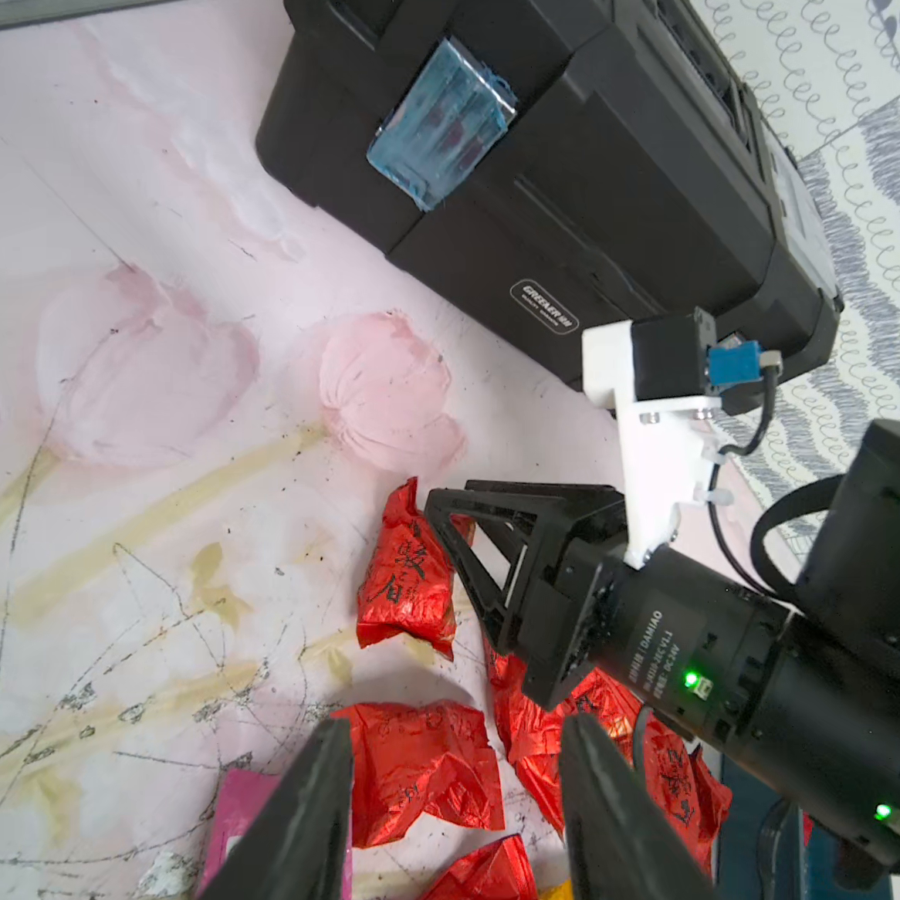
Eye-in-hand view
**If you stood behind the lens, would the red packet @ x=422, y=750 be on your right compared to the pink packet @ x=247, y=789?
1) no 2) yes**
2

**Switching this landscape shot to portrait by rotating it 90 degrees to the left, is the pink packet @ x=247, y=789 below or above the red packet @ x=422, y=750?
1) above 2) below**
2

